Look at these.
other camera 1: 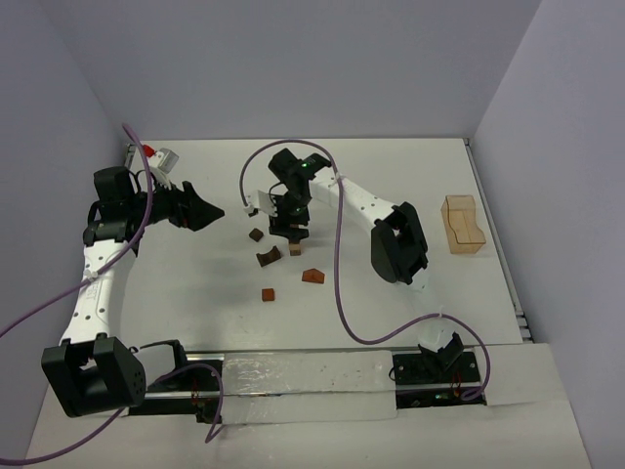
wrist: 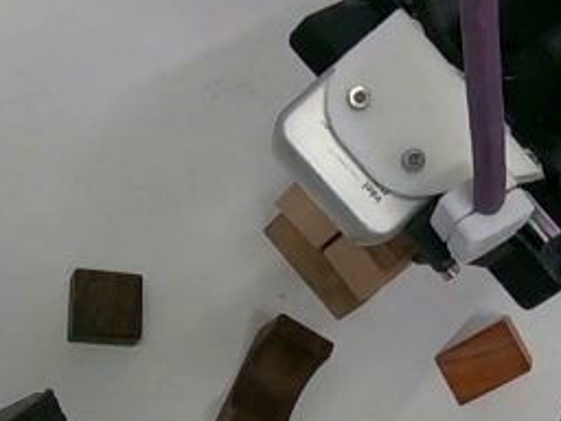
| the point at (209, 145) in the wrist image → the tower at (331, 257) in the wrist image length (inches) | 3.5 |
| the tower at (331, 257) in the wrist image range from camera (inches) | 16.0 |
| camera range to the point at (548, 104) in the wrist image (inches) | 10.3 |
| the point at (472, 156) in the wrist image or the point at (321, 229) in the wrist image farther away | point at (321, 229) in the wrist image |
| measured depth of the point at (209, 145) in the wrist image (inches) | 17.5 |
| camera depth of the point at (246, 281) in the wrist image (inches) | 16.6 |
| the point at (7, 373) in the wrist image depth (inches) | 14.3 |
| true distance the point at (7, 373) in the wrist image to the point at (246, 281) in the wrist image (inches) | 4.7 |
